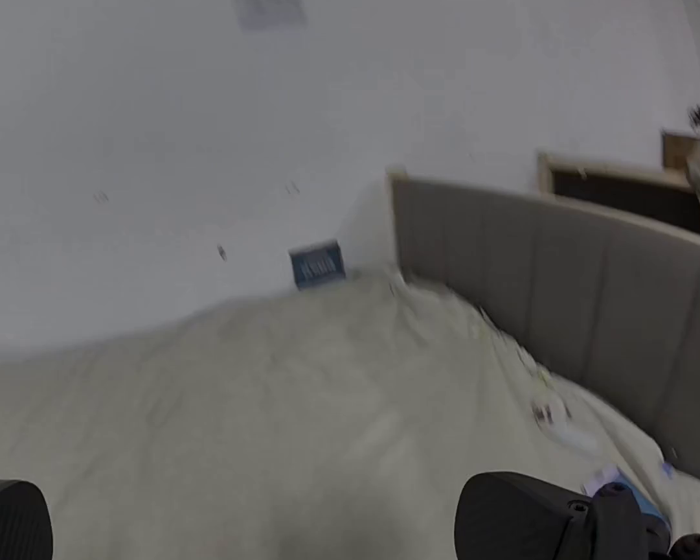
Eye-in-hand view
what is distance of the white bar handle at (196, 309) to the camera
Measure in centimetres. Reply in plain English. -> This photo doesn't show any white bar handle.
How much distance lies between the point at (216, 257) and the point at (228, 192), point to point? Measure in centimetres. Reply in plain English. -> It comes to 21.7 cm.
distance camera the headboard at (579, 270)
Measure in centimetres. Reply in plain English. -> About 55.9 cm from the camera.
